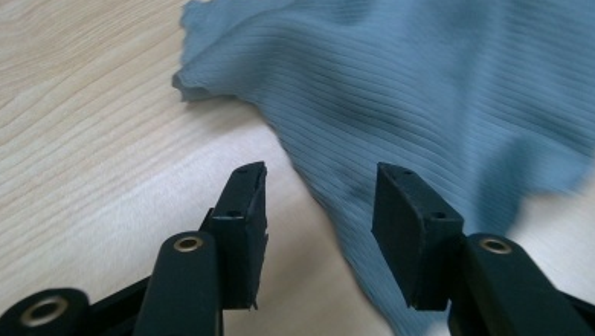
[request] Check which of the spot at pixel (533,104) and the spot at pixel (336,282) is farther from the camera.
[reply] spot at pixel (533,104)
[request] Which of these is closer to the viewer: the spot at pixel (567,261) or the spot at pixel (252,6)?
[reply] spot at pixel (567,261)
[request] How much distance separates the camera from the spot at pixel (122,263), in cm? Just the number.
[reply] 13.0
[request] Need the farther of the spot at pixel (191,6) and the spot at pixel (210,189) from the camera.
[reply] spot at pixel (191,6)
